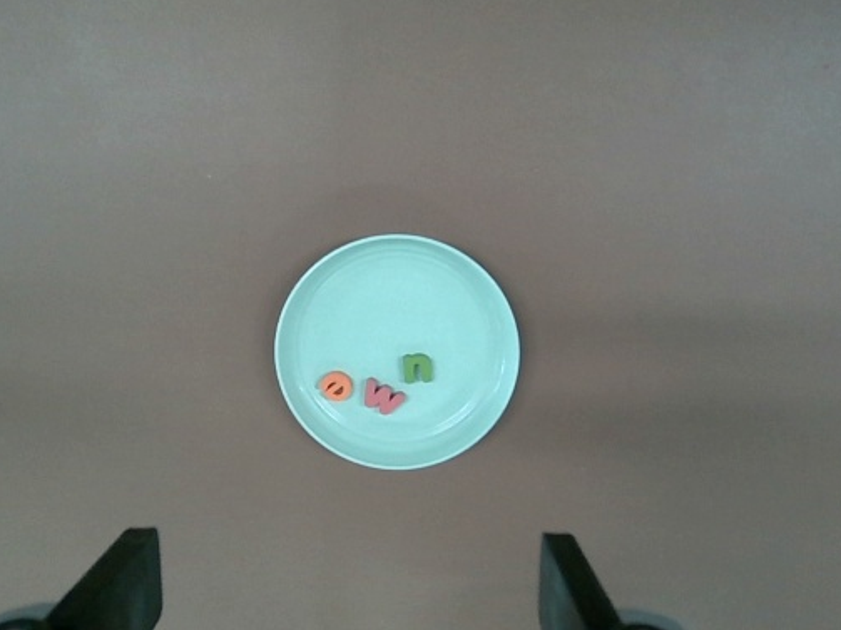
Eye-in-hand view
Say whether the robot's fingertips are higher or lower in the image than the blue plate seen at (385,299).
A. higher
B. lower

B.

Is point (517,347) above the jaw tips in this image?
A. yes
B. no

A.

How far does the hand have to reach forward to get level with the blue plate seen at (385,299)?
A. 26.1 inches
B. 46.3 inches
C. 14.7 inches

C.

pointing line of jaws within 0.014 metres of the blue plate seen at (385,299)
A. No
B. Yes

A.

